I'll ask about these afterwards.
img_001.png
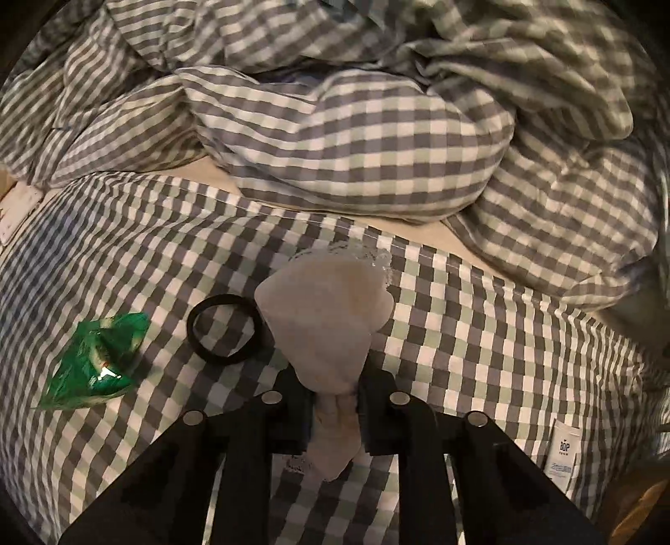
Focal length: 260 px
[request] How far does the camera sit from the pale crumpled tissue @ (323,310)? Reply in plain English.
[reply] 8.0 cm, roughly.
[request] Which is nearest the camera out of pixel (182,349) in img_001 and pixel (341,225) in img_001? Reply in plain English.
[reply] Pixel (182,349) in img_001, I think.
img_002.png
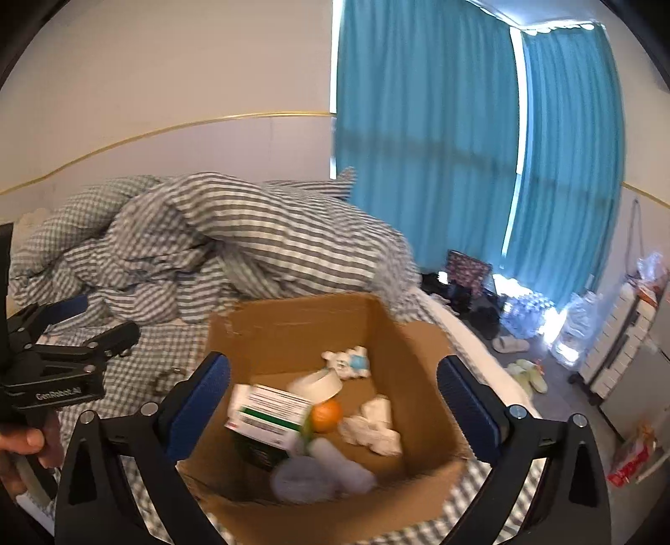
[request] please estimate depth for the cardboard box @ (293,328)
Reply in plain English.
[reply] It's roughly 40.2 cm from the lens.
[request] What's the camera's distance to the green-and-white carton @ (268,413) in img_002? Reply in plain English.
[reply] Close to 26.3 cm.
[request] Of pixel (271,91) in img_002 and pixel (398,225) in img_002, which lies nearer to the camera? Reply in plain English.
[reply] Closer: pixel (271,91) in img_002
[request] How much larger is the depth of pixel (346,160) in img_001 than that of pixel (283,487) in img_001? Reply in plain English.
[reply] Around 6.0 cm, I think.
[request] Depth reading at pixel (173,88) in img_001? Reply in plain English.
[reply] Depth: 13.9 cm.
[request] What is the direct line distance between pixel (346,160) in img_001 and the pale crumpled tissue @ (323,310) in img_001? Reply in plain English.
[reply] About 11.0 cm.
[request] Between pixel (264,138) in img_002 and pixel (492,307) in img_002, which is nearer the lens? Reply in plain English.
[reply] The nearer one is pixel (264,138) in img_002.
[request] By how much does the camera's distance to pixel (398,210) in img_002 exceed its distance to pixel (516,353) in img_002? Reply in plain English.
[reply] That's about 38.2 cm.
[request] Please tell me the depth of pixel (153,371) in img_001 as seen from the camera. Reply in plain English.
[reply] It's 10.7 cm away.
